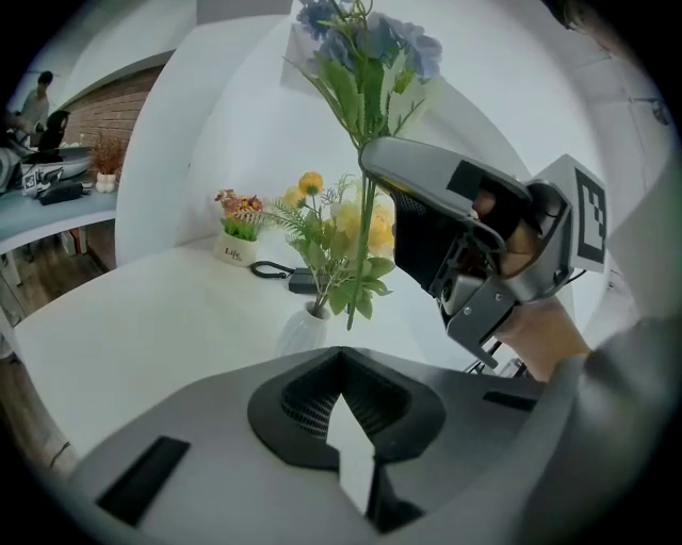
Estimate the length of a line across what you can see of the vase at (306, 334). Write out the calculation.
Physical size ≈ 5.4 cm
Opposite edges: (285, 324), (323, 343)
Apparent size = √((323 - 285)² + (343 - 324)²) = 42 px
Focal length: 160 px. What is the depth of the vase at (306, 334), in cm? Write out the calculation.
Distance = focal length × physical size / apparent size = 160 × 5.4 / 42 = 20.6 cm
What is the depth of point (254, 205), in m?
0.36
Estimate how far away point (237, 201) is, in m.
0.34
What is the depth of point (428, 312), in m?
0.63
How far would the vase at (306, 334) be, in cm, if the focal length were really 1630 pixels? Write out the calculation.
Distance = focal length × physical size / apparent size = 1630 × 5.4 / 42 = 209.6 cm
